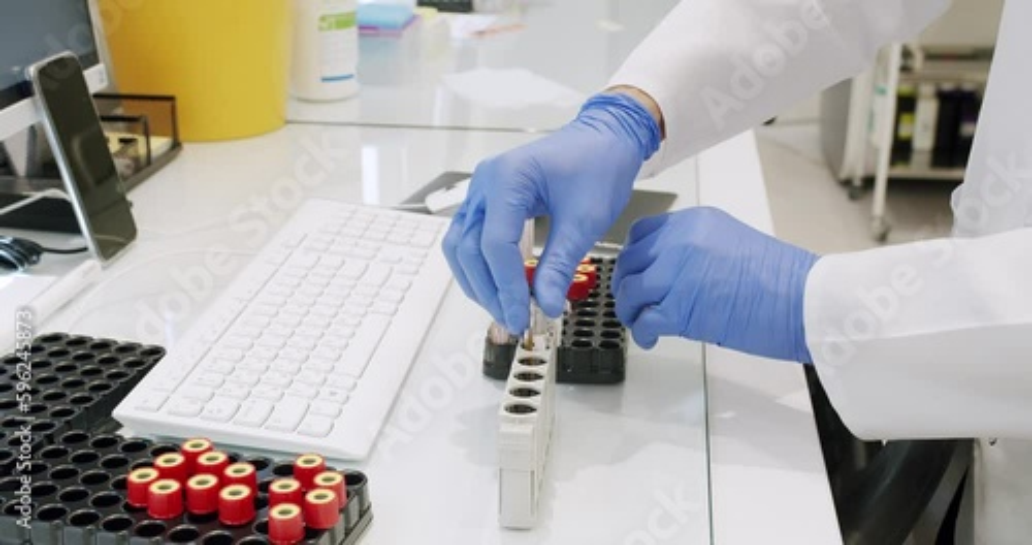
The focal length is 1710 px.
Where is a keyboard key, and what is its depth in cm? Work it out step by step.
Pixel: (364, 345)
Edge pixels: (347, 372), (380, 316)
Apparent size = √((380 − 347)² + (372 − 316)²) = 65 px
Real size ≈ 4.1 cm
Distance = focal length × real size / apparent size = 1710 × 4.1 / 65 = 107.9 cm
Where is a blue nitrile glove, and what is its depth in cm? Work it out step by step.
Pixel: (556, 190)
Edge pixels: (469, 296), (638, 104)
Apparent size = √((638 − 469)² + (296 − 104)²) = 256 px
Real size ≈ 16.2 cm
Distance = focal length × real size / apparent size = 1710 × 16.2 / 256 = 108.2 cm
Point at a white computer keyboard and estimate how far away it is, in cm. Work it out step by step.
Pixel: (304, 337)
Edge pixels: (139, 432), (444, 226)
Apparent size = √((444 − 139)² + (432 − 226)²) = 368 px
Real size ≈ 23.4 cm
Distance = focal length × real size / apparent size = 1710 × 23.4 / 368 = 108.7 cm
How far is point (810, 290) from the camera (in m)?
1.052
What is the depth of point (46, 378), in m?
1.021
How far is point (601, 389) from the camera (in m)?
1.078
